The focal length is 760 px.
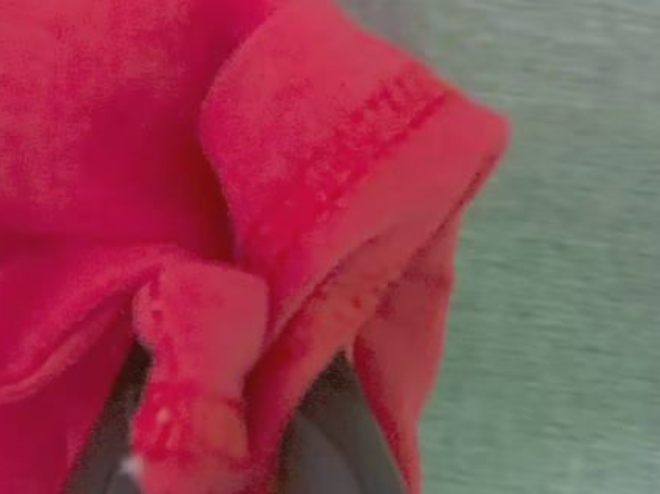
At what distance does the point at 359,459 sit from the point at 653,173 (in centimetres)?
6.9

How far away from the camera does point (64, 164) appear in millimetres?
89

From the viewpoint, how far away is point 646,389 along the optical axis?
0.12 metres

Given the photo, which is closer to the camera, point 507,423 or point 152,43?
point 152,43

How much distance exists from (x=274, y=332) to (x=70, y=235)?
32 mm

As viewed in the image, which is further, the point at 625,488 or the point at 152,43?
the point at 625,488

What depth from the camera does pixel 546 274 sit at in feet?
0.38

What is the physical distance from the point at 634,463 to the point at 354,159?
2.96 inches

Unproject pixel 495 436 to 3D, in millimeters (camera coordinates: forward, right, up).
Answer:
(121, 24, -27)

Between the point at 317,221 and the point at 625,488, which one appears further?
the point at 625,488

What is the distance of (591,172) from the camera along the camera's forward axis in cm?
11.3

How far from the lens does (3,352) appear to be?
0.09m

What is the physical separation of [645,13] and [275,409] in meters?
0.08

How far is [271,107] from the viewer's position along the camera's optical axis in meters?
0.08

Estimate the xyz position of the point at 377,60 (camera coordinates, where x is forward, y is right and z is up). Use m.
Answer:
(0.080, 0.005, 0.020)

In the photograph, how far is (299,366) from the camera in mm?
76

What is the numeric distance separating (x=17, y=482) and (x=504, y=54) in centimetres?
8.7

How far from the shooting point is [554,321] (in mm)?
117

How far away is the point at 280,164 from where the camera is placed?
0.267 ft

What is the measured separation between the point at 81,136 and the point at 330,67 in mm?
32

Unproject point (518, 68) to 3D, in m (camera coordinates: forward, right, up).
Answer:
(0.107, 0.026, 0.025)
